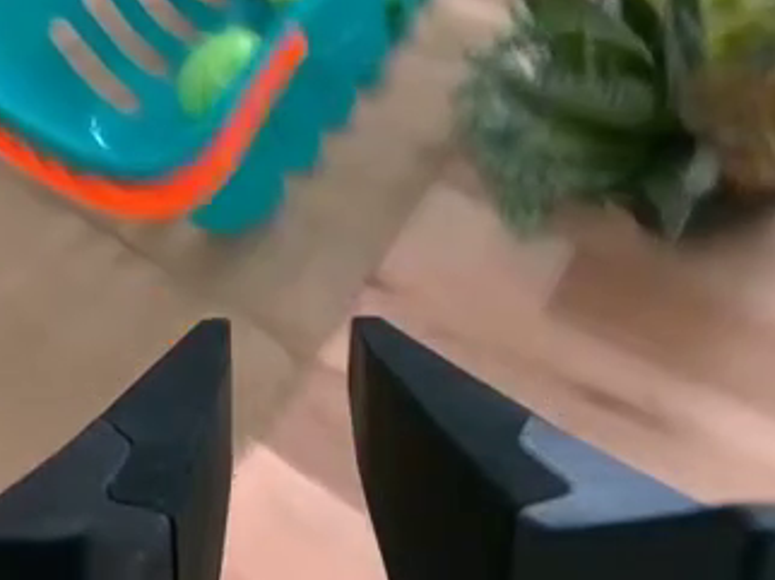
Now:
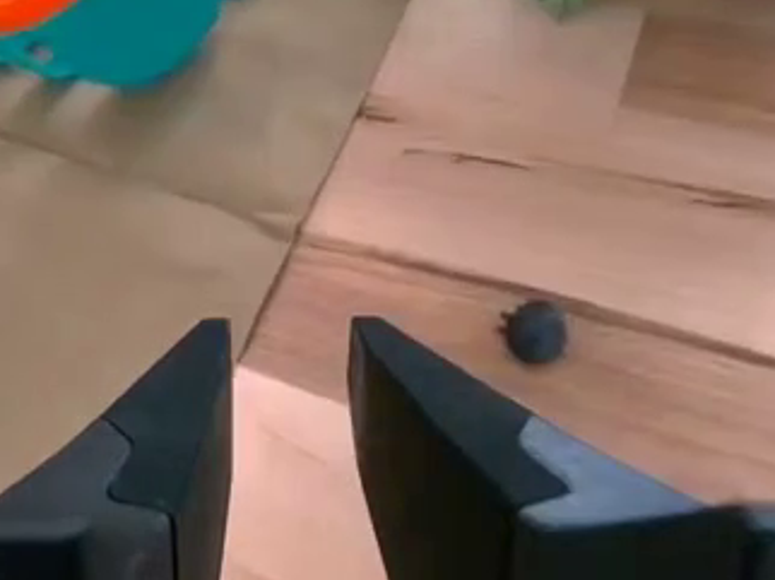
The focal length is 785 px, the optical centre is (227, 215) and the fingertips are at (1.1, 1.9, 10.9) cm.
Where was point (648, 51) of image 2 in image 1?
[572, 276]
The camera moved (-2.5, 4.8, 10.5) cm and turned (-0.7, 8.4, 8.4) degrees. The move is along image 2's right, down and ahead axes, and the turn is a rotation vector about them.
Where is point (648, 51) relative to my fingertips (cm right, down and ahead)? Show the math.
Match in image 1: (572, 276)
Lens distortion: small
With the camera's turn undone = (572, 276) rotated by (0.7, -8.4, -8.4) degrees = (446, 223)
Disparity in x = 446 − 648 = -202 px
Pixels from centre = 446 − 227 = 219 px
Depth = (focal length × move right − pixels from centre × move ahead) ÷ disparity = (785 × (-2.5) − 219 × 10.5) ÷ (-202) = (-1962.5 − 2299.5) ÷ (-202) = -4262 ÷ (-202) = 21.1 cm
Right of the camera = (x − centre x) × depth ÷ focal length = (648 − 227) × 21.1 ÷ 785 = 11.3 cm
Down from the camera = (y − centre y) × depth ÷ focal length = (51 − 215) × 21.1 ÷ 785 = -4.4 cm
Offset = (right, down, depth) − fingertips = (11.3, -4.4, 21.1) − (1.1, 1.9, 10.9) = (10.2, -6.3, 10.2) cm
Between the fingers? no
